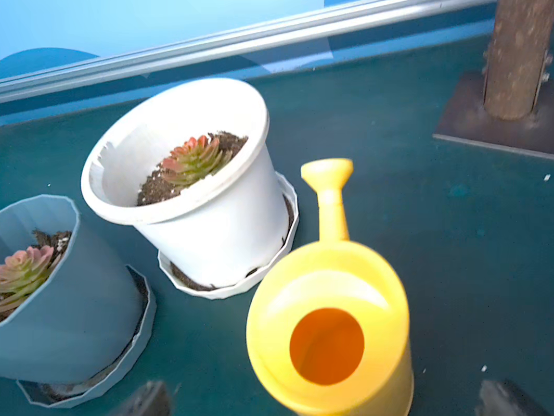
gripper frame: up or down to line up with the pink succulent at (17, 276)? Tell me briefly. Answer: It's down in the gripper's frame.
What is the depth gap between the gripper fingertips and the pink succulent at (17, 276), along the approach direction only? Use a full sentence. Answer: The gripper's remaining advance to be level with the pink succulent at (17, 276) is 18.4 centimetres.
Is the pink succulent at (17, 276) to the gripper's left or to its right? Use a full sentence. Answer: To reach the pink succulent at (17, 276), the hand has to go left.
